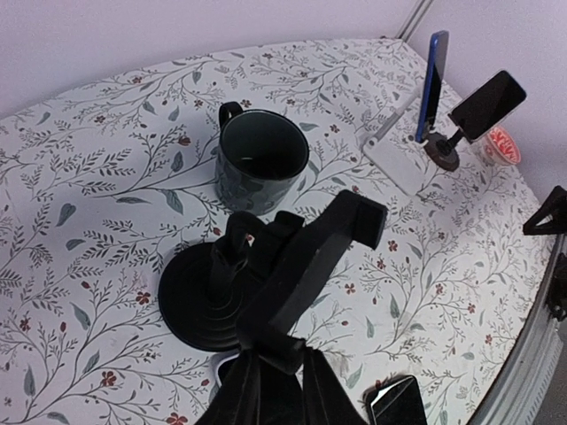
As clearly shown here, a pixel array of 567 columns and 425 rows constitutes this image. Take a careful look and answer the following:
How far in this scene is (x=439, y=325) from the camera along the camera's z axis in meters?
0.347

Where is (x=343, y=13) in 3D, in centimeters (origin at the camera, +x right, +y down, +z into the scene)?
(14.0, -43.6, 57.2)

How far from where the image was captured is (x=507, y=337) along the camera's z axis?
1.210ft

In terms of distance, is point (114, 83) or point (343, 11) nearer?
point (114, 83)

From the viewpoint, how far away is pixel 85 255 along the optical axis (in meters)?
0.270

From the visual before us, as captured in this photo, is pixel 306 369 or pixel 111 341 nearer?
pixel 306 369

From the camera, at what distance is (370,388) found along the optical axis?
0.942 feet

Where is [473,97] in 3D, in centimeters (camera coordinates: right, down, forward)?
(34.5, -19.8, 44.1)

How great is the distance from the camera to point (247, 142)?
1.102 ft

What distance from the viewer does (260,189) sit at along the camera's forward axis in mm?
284

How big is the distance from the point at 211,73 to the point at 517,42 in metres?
0.733

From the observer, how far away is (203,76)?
0.435 metres

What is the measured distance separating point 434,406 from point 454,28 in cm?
86.9

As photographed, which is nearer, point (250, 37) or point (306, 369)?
point (306, 369)

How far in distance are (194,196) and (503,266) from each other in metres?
0.524

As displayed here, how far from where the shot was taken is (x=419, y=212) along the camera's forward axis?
0.427m

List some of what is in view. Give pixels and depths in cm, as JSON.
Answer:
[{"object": "phone stand", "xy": [309, 256], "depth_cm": 10.5}]

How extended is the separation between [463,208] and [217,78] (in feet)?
1.543
